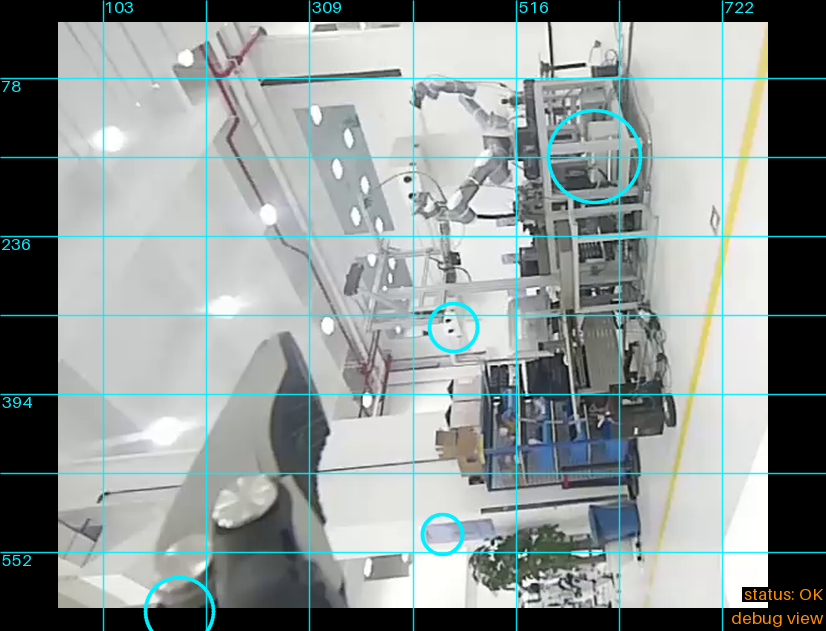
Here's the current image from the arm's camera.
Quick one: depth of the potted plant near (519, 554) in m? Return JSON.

{"result_m": 5.88}

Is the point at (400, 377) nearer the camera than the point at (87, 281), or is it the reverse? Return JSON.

{"result": "point at (87, 281)"}

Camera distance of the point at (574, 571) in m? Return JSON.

{"result_m": 6.23}

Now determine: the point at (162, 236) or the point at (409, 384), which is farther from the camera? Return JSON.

{"result": "point at (409, 384)"}

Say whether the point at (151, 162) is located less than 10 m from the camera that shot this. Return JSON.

{"result": true}

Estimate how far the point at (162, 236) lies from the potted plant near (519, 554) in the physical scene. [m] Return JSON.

{"result_m": 4.73}

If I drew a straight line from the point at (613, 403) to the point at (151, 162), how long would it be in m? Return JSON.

{"result_m": 4.61}

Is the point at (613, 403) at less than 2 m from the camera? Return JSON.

{"result": false}

